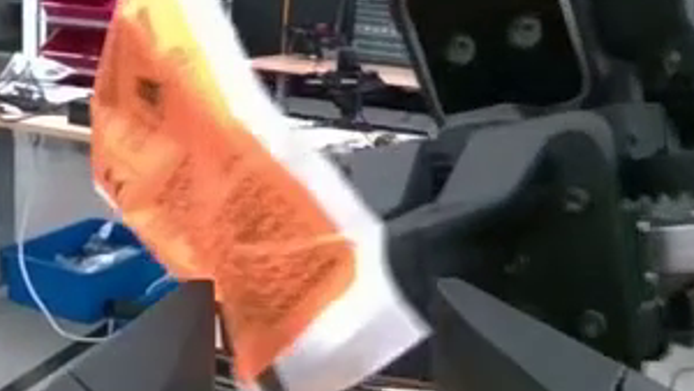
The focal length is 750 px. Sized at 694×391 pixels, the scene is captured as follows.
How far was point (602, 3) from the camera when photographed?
19.2 cm

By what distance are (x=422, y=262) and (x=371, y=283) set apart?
0.037m

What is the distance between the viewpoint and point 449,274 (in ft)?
0.496

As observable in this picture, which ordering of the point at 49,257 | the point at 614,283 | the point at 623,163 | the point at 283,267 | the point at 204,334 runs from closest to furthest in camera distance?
the point at 204,334
the point at 283,267
the point at 614,283
the point at 623,163
the point at 49,257

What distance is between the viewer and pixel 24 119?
2.164 metres

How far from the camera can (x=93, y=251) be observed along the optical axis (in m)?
2.916

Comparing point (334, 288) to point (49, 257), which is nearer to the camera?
point (334, 288)

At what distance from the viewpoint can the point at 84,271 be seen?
8.384 ft

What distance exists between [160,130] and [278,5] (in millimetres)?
4797

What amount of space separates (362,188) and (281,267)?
74 mm

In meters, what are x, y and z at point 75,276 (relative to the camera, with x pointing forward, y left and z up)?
(2.560, 0.965, -0.288)

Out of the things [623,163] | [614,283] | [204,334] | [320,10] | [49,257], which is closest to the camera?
[204,334]

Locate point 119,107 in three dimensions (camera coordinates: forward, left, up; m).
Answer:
(0.126, 0.040, 0.015)

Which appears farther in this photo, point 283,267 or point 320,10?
point 320,10

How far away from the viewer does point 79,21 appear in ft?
15.431

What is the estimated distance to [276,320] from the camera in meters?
0.111

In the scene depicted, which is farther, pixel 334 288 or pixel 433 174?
pixel 433 174

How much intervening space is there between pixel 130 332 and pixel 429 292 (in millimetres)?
73

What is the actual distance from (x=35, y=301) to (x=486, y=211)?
2.734 metres

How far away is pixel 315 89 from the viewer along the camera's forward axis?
12.991 feet

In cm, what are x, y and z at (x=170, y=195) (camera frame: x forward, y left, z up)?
(12.1, 2.9, 0.0)

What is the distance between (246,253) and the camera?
0.113 m
